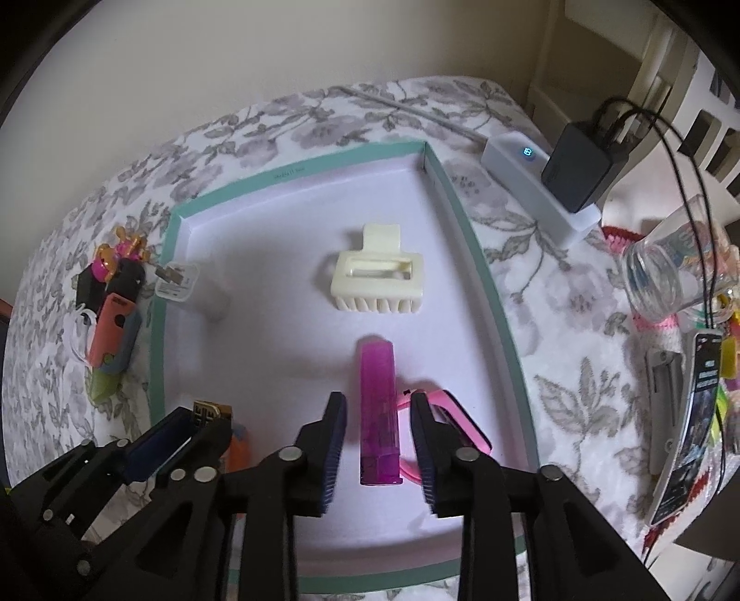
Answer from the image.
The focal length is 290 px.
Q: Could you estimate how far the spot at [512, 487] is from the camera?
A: around 6.4 centimetres
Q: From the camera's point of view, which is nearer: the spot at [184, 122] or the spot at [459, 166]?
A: the spot at [459, 166]
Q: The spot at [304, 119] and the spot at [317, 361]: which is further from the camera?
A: the spot at [304, 119]
